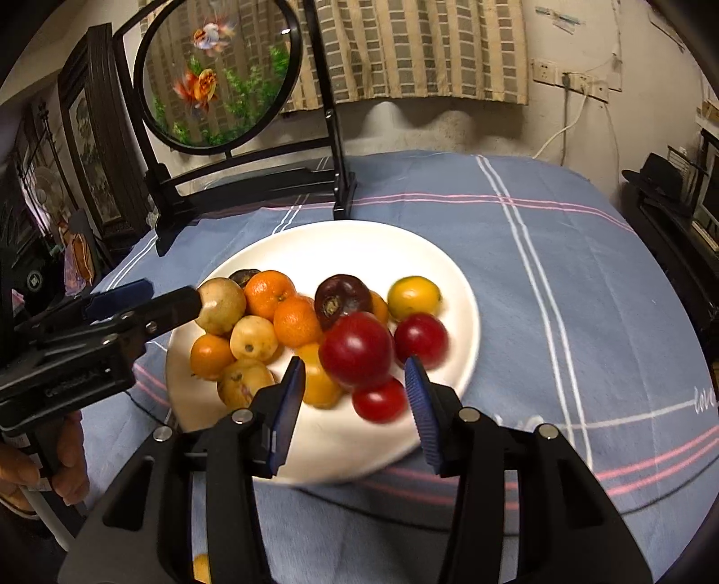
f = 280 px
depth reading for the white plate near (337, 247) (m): 0.285
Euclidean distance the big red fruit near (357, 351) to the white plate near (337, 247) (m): 0.169
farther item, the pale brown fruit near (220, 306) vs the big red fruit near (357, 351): pale brown fruit
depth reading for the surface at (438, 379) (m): 0.169
